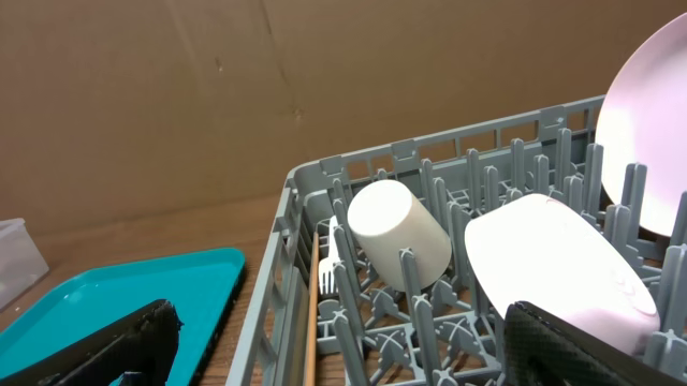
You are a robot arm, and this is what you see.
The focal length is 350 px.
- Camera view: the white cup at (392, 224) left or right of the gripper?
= right
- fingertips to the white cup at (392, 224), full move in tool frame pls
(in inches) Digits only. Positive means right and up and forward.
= [1.6, -2.6, 6.6]
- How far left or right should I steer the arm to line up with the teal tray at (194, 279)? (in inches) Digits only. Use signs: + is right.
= -7.7
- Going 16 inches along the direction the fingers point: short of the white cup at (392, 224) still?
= No.
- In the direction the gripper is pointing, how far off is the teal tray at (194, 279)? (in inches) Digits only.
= 11.7
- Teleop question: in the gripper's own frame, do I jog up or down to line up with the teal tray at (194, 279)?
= down
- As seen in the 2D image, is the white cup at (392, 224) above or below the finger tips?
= Above.
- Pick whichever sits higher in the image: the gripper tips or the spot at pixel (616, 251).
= The spot at pixel (616, 251).
